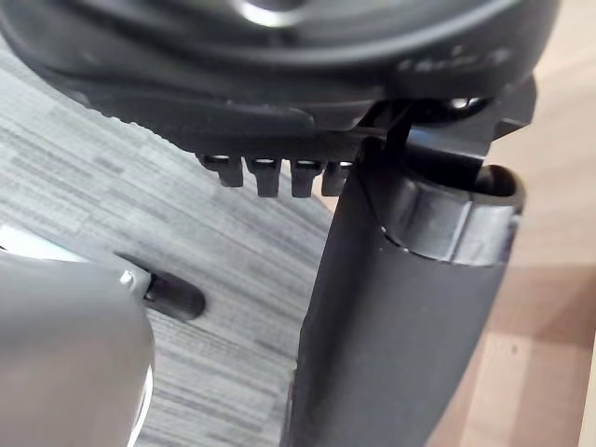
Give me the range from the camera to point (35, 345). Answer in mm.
94 mm
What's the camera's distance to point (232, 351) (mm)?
576 mm
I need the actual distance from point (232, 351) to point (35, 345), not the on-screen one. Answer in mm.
525 mm
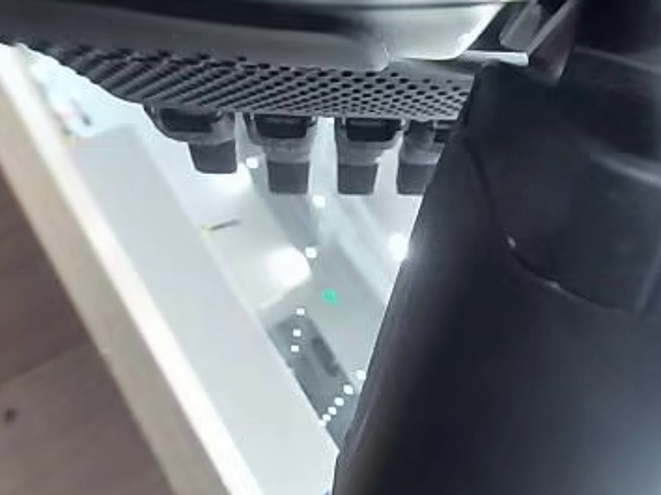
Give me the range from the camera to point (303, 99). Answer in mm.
85 mm
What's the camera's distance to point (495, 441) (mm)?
49 mm
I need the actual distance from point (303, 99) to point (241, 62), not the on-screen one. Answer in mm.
19 mm
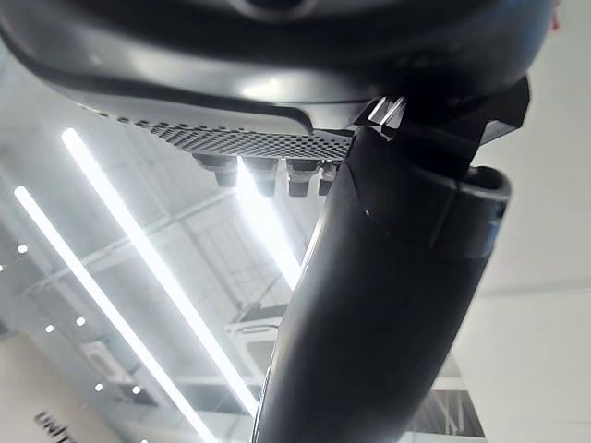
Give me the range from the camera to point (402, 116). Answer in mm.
51 mm
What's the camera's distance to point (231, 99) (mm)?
50 mm
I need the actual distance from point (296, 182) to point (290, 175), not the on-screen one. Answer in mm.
6 mm
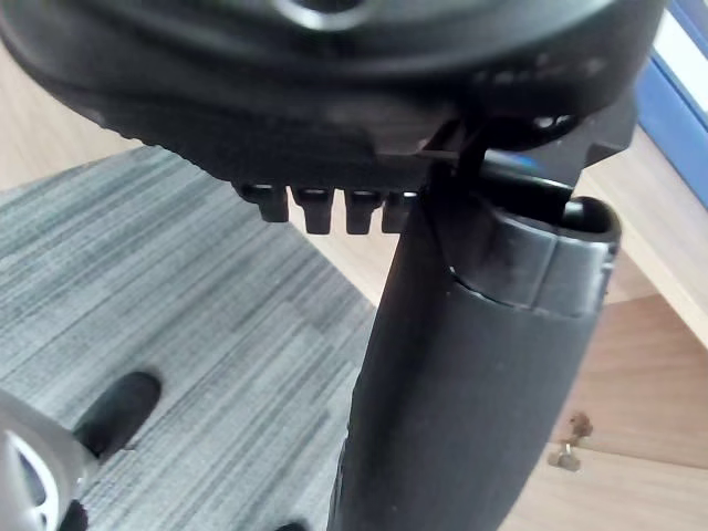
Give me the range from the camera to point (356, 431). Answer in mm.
64 mm
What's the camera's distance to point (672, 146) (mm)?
316 mm
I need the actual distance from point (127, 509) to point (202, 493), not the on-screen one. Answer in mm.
95 mm
